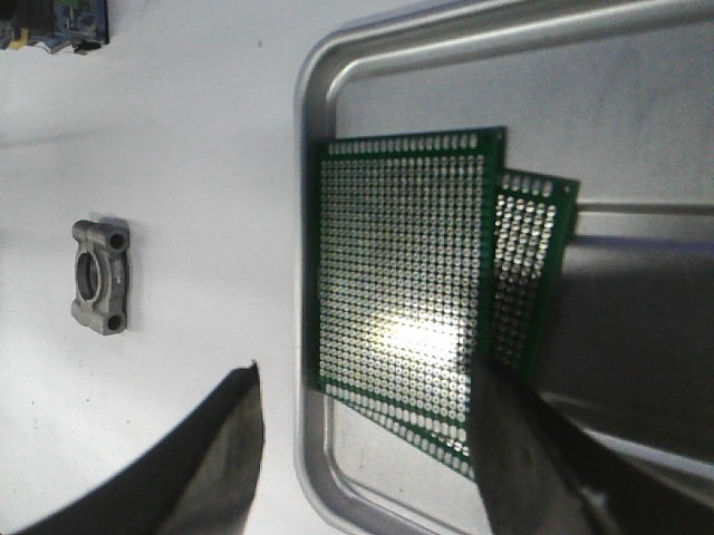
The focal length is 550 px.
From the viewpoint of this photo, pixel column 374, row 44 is 15.3 cm away.
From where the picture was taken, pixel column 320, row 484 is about 17.8 cm away.
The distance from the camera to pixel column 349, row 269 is 16.9 cm.
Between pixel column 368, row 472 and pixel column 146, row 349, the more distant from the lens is pixel column 146, row 349.
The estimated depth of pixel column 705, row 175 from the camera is 10.6 cm.
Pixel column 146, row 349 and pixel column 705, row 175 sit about 23.7 cm from each other.
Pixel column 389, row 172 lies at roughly 15.5 cm from the camera.
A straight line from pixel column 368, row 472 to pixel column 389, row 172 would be 9.2 cm long.
